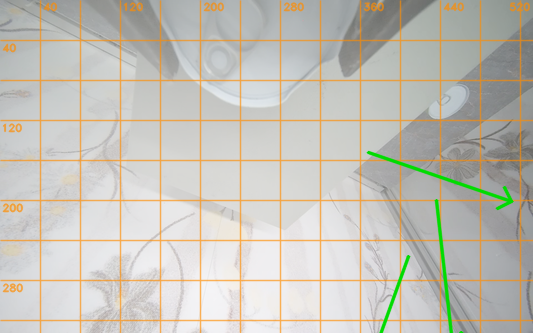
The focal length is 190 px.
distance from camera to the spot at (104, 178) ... 0.303 m.
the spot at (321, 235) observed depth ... 0.449 m.
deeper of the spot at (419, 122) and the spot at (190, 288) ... The spot at (419, 122).
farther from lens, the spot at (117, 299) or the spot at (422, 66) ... The spot at (117, 299).
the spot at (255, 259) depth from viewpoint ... 0.336 m.
